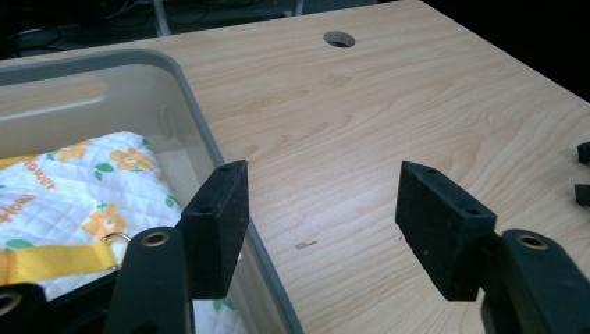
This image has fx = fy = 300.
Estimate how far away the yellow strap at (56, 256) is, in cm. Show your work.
Real size ≈ 1.8 cm
Edges: (55, 245), (59, 277)
Size in the image = √((59 − 55)² + (277 − 245)²) = 32 px
Distance = focal length × real size ÷ size in the image = 300 × 1.8 ÷ 32 = 16.9 cm
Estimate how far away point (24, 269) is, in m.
0.163
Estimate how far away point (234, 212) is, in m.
0.086
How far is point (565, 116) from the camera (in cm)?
39.6
